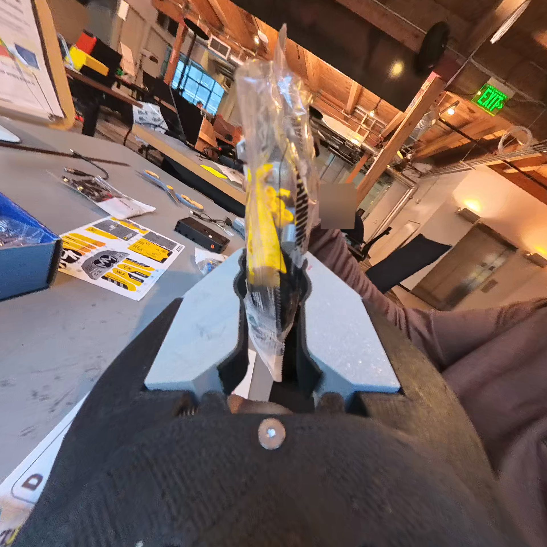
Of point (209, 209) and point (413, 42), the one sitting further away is point (413, 42).
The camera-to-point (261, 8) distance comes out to 10.9 ft.
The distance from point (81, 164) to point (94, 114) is 6.7 ft.
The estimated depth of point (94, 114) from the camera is 6.2 ft.
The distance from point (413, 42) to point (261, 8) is 7.2 ft.
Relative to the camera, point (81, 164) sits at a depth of 1.6 ft.
